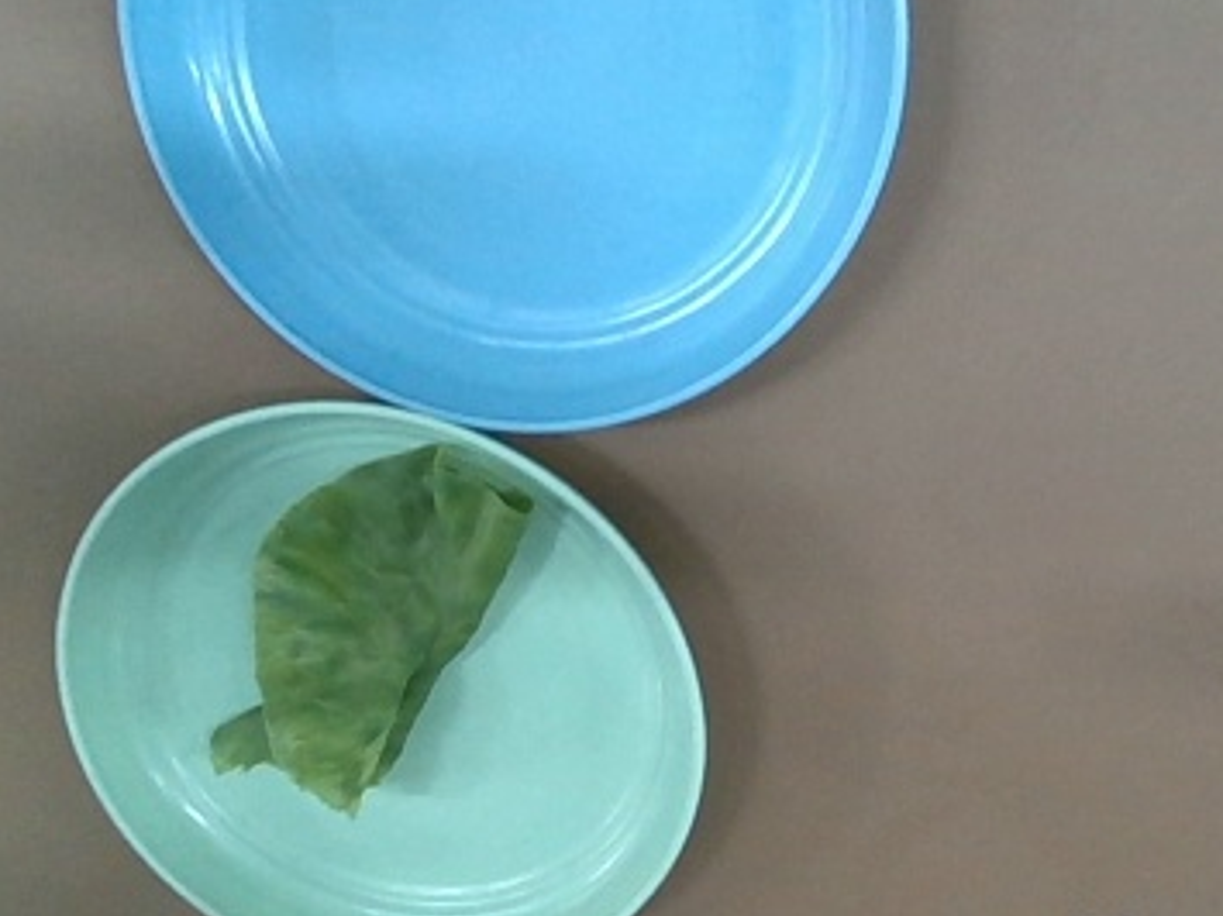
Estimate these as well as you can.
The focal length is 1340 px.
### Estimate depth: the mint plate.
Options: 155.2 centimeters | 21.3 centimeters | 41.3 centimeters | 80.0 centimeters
41.3 centimeters

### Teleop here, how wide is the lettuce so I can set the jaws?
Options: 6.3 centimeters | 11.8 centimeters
6.3 centimeters

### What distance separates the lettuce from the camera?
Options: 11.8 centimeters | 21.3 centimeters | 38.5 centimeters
38.5 centimeters

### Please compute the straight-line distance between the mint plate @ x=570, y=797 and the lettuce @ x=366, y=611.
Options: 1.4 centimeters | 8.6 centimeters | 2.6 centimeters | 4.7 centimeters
8.6 centimeters

